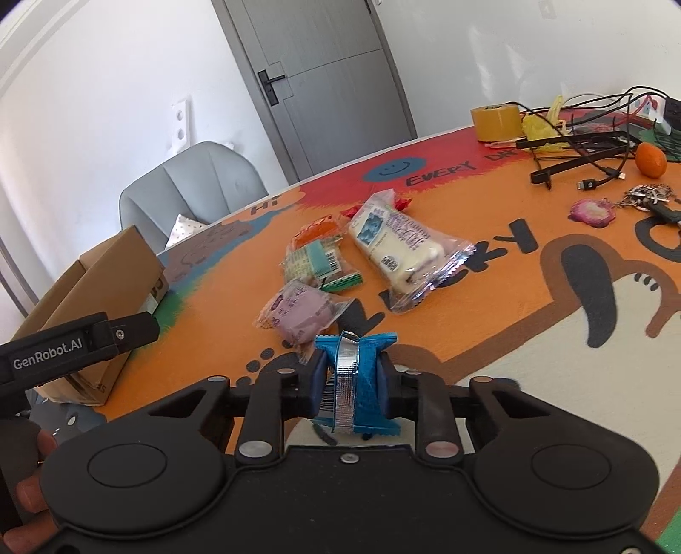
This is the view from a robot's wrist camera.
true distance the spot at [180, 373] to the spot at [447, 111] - 1506 millimeters.
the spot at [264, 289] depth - 289 millimeters.
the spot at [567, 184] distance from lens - 261 millimeters.
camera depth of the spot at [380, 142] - 1867 millimeters.
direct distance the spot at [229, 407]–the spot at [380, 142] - 2014 millimeters.
